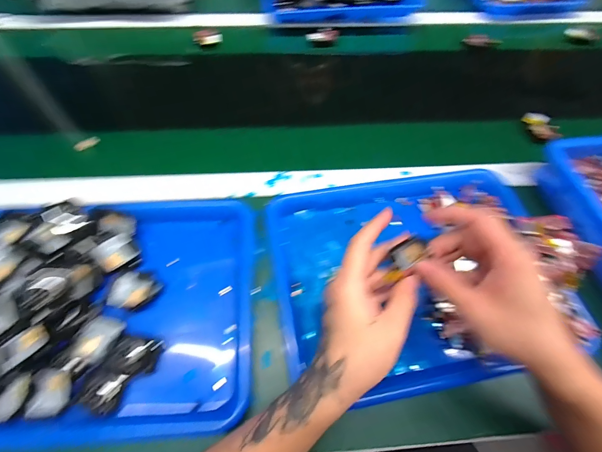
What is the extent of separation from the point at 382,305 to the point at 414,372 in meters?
0.130

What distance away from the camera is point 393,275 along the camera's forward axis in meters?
0.265

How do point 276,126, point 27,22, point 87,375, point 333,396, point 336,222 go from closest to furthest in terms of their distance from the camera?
1. point 333,396
2. point 87,375
3. point 336,222
4. point 27,22
5. point 276,126

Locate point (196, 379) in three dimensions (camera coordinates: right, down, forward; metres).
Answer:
(-0.109, 0.160, 0.305)

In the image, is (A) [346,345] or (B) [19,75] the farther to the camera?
(B) [19,75]

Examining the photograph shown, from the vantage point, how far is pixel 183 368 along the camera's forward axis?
31.0 cm

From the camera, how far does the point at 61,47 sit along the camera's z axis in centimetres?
64.2

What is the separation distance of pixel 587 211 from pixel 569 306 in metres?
0.121

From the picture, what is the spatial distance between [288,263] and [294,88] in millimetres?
781

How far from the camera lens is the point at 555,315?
217 mm

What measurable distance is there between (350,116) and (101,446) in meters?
0.936

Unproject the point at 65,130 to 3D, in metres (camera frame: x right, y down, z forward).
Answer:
(-0.639, -0.258, 0.787)

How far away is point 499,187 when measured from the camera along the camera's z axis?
1.338ft

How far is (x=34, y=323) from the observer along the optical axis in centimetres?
29.3

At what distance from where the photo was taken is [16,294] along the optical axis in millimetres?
297

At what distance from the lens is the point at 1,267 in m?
0.308

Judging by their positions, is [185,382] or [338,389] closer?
[338,389]

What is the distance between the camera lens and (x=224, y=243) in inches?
14.09

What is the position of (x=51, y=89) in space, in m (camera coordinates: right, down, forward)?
(-0.643, -0.350, 0.750)

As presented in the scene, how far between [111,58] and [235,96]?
1.274 ft

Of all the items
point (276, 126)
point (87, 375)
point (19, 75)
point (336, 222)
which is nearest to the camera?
point (87, 375)

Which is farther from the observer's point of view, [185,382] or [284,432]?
[185,382]

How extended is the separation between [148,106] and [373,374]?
39.73 inches
